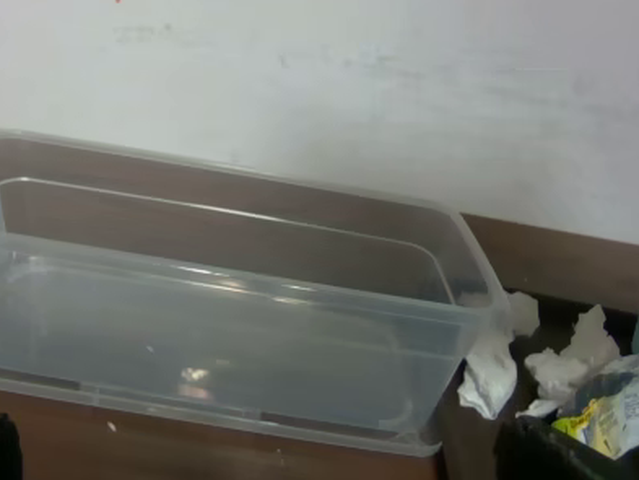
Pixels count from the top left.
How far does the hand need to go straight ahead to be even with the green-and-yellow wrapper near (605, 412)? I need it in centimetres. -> Around 16.2 cm forward.
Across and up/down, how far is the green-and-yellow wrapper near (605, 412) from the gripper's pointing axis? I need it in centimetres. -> You'd move 20.1 cm to the right and 14.1 cm down.
